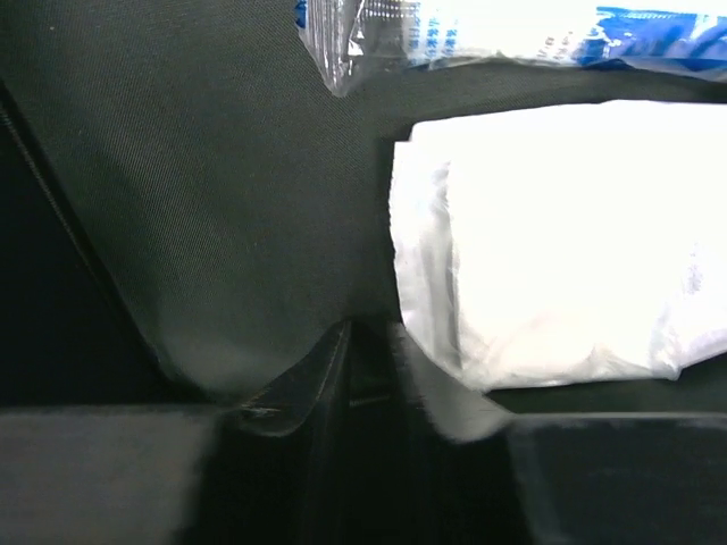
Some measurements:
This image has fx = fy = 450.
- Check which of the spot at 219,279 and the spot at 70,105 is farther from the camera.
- The farther one is the spot at 219,279.
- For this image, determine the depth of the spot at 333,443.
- Looks like 8.3 centimetres.
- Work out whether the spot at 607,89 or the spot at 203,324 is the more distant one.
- Farther: the spot at 203,324
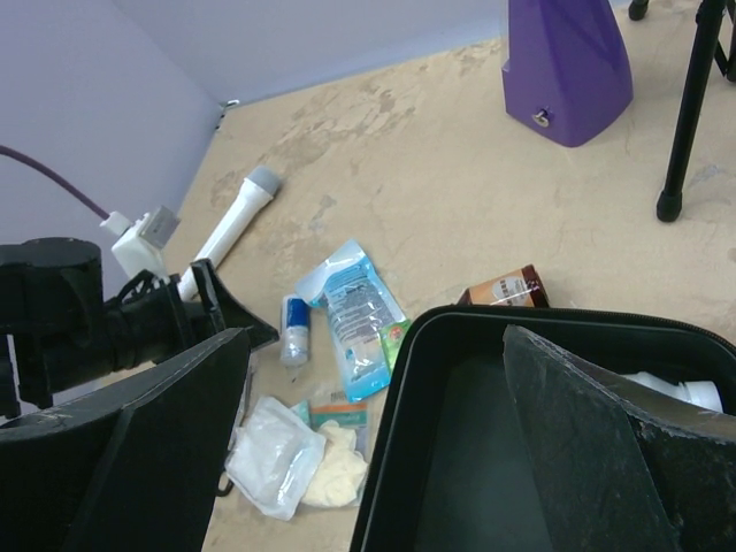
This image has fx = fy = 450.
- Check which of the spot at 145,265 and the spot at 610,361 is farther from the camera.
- The farther one is the spot at 145,265.
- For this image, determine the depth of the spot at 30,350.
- Looks like 32.2 centimetres.
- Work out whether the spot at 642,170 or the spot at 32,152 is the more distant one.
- Farther: the spot at 32,152
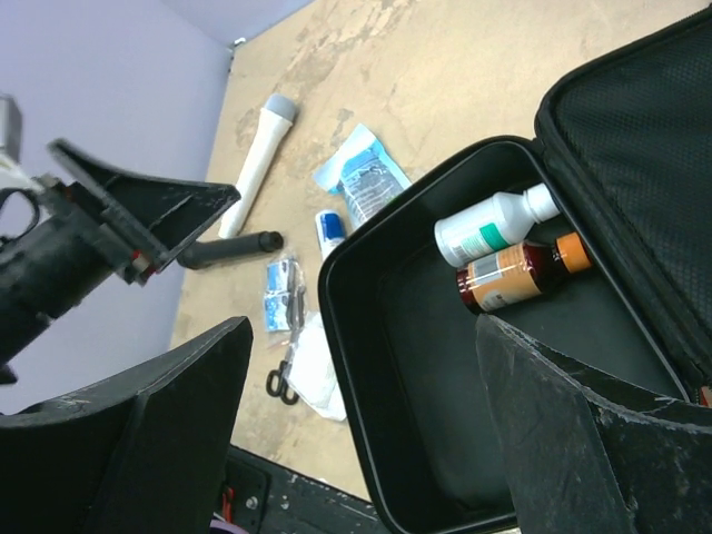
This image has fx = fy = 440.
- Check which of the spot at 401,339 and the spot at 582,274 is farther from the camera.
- The farther one is the spot at 401,339.
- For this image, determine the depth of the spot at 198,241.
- Looks like 70.3 centimetres.
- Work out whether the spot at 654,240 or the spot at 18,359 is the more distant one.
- Farther: the spot at 18,359
